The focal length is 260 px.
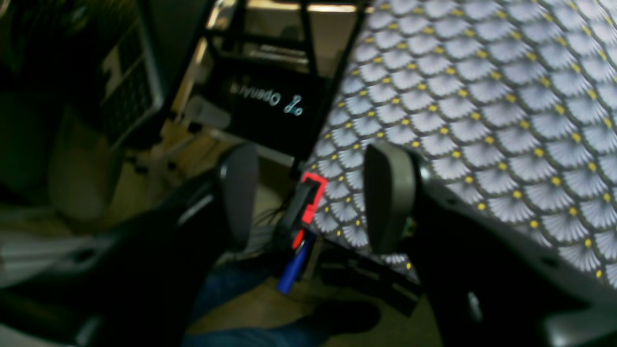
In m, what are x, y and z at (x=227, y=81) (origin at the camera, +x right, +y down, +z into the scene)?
(-0.351, -0.387, 1.073)

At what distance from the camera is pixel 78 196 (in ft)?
3.634

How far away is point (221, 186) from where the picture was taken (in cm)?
8.5

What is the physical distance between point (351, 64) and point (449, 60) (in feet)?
0.355

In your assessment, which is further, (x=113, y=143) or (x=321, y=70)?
(x=321, y=70)

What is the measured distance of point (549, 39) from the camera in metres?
0.231

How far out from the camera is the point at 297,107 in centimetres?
91.0

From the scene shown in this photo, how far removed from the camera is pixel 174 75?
331 millimetres

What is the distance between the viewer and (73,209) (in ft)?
3.645

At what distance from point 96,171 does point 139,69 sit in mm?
983

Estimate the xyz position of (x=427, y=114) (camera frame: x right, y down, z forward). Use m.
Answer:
(0.119, -0.064, 0.273)

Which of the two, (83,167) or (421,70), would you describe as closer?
(421,70)

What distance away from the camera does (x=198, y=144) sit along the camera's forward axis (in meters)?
1.598

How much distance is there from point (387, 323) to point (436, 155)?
1008 millimetres

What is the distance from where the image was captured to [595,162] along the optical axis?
0.210 meters

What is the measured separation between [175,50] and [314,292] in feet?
3.646

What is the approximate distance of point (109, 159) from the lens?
1.061 meters

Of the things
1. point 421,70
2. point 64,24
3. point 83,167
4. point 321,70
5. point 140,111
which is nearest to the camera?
point 421,70

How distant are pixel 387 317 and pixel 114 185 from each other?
125.2 cm

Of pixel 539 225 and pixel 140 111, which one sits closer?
pixel 539 225

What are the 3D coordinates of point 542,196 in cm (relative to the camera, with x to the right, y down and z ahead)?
(19.7, 1.8, 22.2)

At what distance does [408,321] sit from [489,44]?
105.2 centimetres

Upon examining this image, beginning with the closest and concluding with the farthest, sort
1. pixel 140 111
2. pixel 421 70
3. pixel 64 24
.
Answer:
pixel 421 70 < pixel 140 111 < pixel 64 24
